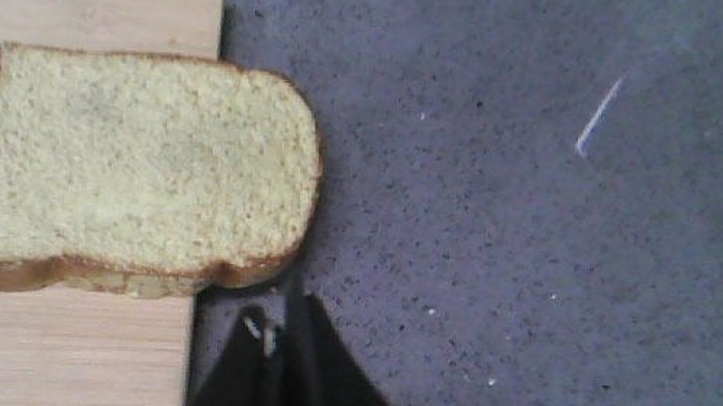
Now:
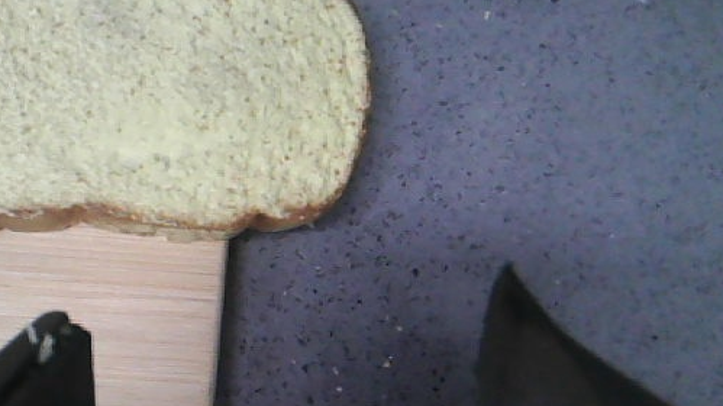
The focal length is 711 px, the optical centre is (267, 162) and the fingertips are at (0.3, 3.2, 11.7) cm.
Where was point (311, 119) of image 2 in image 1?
[269, 185]
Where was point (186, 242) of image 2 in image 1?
[155, 298]
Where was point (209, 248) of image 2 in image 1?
[177, 303]
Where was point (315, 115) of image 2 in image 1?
[273, 182]
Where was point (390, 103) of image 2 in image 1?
[343, 186]
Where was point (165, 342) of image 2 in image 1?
[133, 391]
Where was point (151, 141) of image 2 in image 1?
[125, 203]
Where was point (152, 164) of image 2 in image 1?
[126, 222]
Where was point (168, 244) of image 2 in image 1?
[139, 300]
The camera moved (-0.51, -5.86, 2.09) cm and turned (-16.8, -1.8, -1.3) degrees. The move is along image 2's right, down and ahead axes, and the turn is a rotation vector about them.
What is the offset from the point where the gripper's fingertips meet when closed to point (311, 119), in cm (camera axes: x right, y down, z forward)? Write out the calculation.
Same point in image 1: (269, 185)
Lens distortion: small
With the camera's turn undone = (269, 185) rotated by (16.8, 1.8, 1.3) degrees = (294, -28)
Shift in y = -28 − 119 = -147 px
Pixels from centre = -28 − 162 = -190 px
Depth = (focal length × move down − pixels from centre × move ahead) / shift = (711 × (-5.86) − (-190) × 2.09) / (-147) = (-4166.46 − (-397.1)) / (-147) = -3769.36 / (-147) = 25.6 cm
Right of the camera = (x − centre x) × depth / focal length = (311 − 267) × 25.6 / 711 = 1.6 cm
Down from the camera = (y − centre y) × depth / focal length = (119 − 162) × 25.6 / 711 = -1.5 cm
Offset = (right, down, depth) − fingertips = (1.6, -1.5, 25.6) − (0.3, 3.2, 11.7) = (1.3, -4.7, 13.9) cm
Would closing now pinch that exact spot? no
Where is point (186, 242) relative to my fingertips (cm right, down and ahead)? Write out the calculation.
Same point in image 1: (155, 298)
Lens distortion: small
With the camera's turn undone = (155, 298) rotated by (16.8, 1.8, 1.3) degrees = (178, 85)
Shift in y = 85 − 242 = -157 px
Pixels from centre = 85 − 162 = -77 px
Depth = (focal length × move down − pixels from centre × move ahead) / shift = (711 × (-5.86) − (-77) × 2.09) / (-157) = (-4166.46 − (-160.93)) / (-157) = -4005.53 / (-157) = 25.5 cm
Right of the camera = (x − centre x) × depth / focal length = (186 − 267) × 25.5 / 711 = -2.9 cm
Down from the camera = (y − centre y) × depth / focal length = (242 − 162) × 25.5 / 711 = 2.9 cm
Offset = (right, down, depth) − fingertips = (-2.9, 2.9, 25.5) − (0.3, 3.2, 11.7) = (-3.2, -0.3, 13.8) cm
Would closing now pinch that exact spot? no
